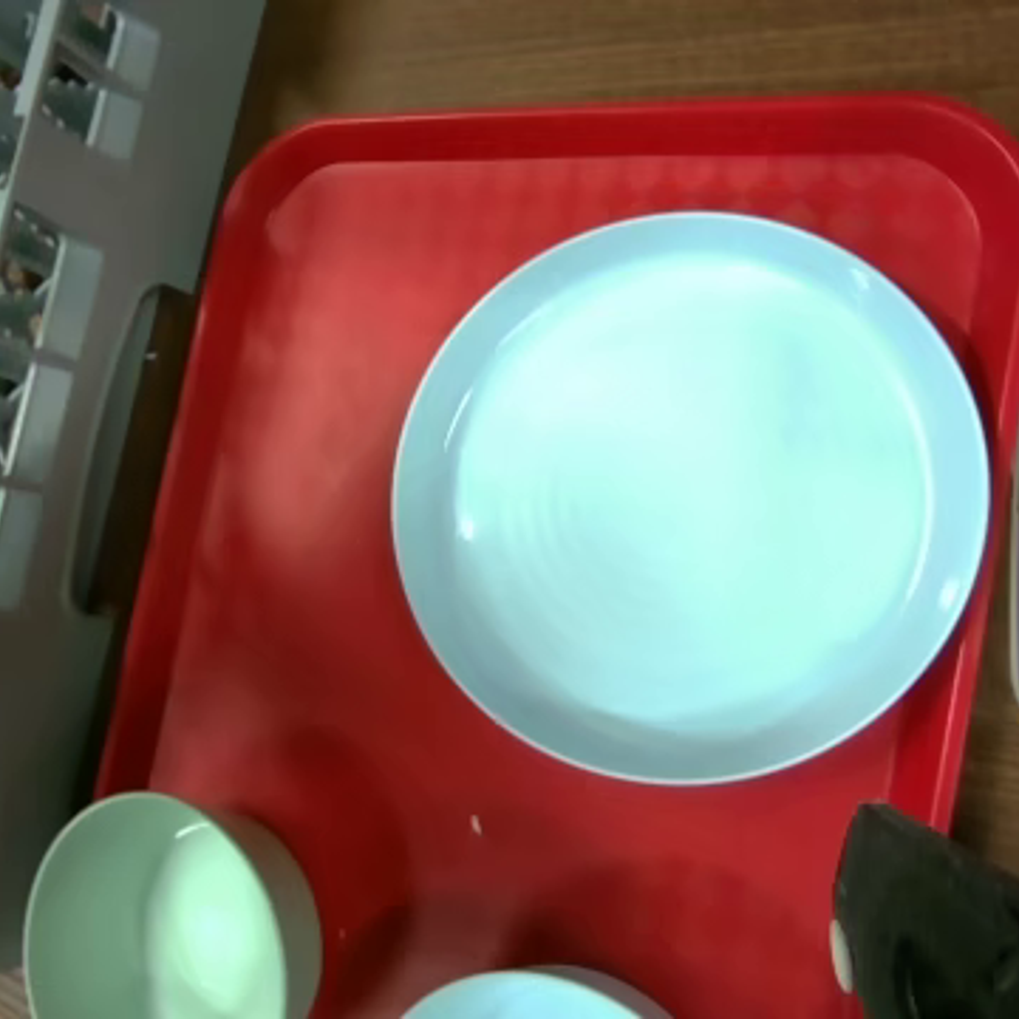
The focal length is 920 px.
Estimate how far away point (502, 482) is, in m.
0.33
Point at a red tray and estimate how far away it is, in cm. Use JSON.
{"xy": [491, 859], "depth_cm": 32.1}
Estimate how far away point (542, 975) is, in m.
0.29
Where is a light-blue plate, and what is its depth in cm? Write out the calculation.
Position in the image: (692, 476)
Endpoints: (394, 498), (989, 498)
Size in the image = 989 - 394 = 595 px
Actual size: about 18.6 cm
Depth = focal length * actual size / size in the image = 920 * 18.6 / 595 = 28.8 cm
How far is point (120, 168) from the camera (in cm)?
37.3
